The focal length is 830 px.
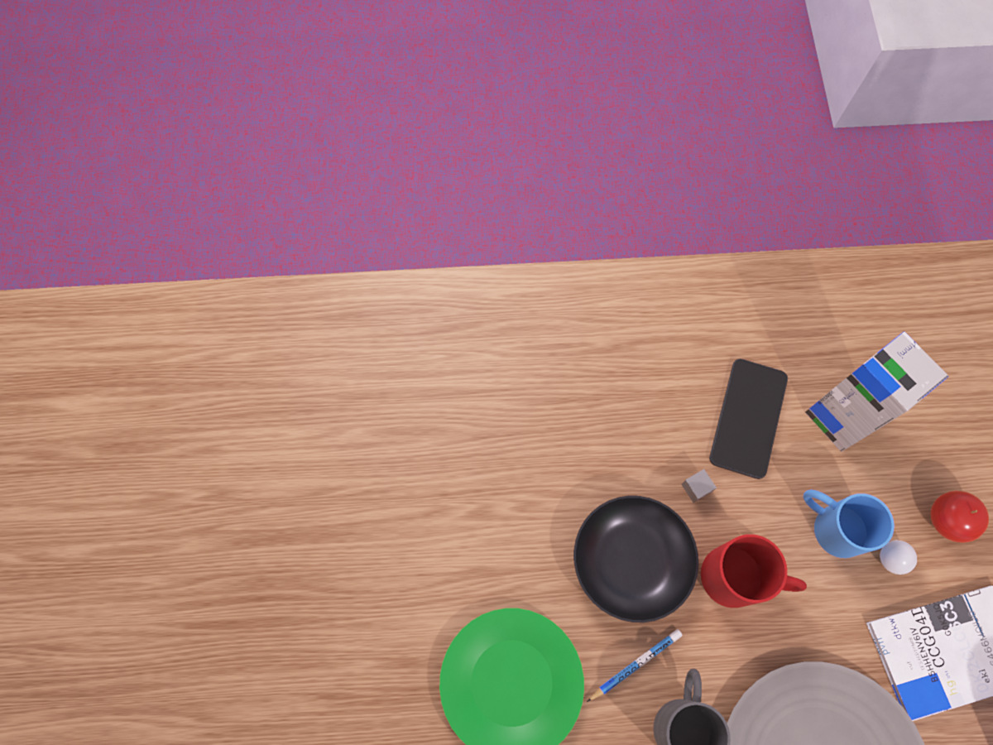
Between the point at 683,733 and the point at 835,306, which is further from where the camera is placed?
the point at 835,306

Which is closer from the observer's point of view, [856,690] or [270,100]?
[856,690]

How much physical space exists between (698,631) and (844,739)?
0.209 m

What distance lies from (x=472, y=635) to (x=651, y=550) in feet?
0.840

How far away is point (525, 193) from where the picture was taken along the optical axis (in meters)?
2.090

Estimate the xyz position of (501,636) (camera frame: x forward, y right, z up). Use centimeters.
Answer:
(105.0, 0.7, -33.5)

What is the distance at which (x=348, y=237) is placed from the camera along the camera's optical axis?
80.72 inches

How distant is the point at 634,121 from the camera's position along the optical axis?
7.086ft

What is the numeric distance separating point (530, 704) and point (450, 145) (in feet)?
4.926

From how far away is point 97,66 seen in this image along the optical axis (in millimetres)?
2224

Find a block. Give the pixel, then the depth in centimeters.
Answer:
(698, 486), 108.9 centimeters

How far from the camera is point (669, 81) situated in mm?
2201

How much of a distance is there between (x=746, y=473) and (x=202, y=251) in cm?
147.1

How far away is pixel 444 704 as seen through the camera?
1.015 metres

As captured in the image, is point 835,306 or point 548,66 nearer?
point 835,306

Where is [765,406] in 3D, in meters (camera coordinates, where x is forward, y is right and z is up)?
(1.147, 0.373, -0.046)

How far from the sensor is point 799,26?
2259 mm

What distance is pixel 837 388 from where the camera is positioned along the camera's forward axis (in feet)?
3.429

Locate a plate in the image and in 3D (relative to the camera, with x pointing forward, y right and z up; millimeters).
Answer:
(511, 680), at (1034, 19, -385)
